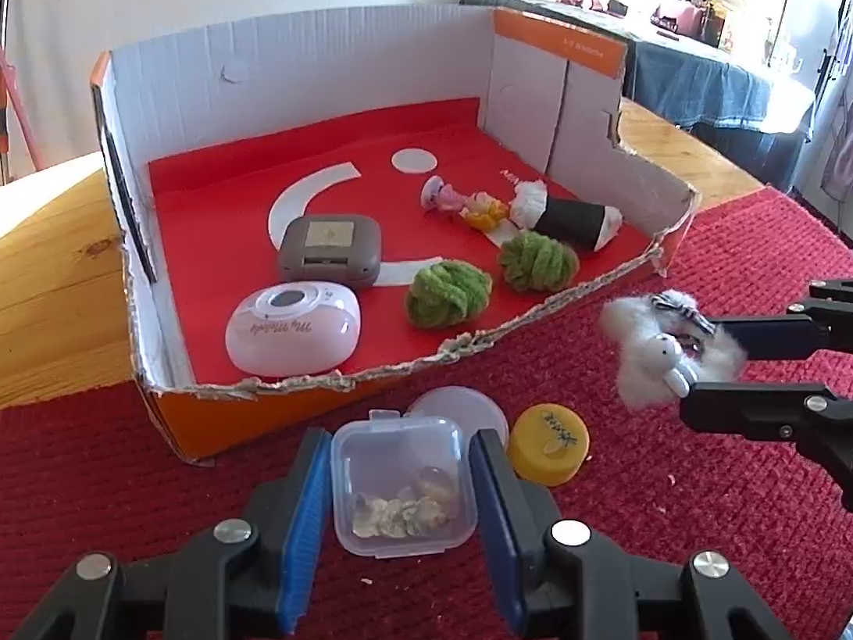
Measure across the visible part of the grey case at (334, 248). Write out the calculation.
Real span ≈ 4.7 cm
Endpoints: (280, 243), (380, 254)
Apparent span = sqrt((380 - 280)^2 + (254 - 243)^2) = 101 px
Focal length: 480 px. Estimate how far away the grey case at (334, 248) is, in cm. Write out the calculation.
Depth = focal length * real span / apparent span = 480 * 4.7 / 101 = 22.3 cm
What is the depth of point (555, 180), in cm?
30.7
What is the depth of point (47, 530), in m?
0.126
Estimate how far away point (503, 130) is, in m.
0.338
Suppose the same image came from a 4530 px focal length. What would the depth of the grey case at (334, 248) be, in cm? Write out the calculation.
Depth = focal length * real span / apparent span = 4530 * 4.7 / 101 = 210.8 cm
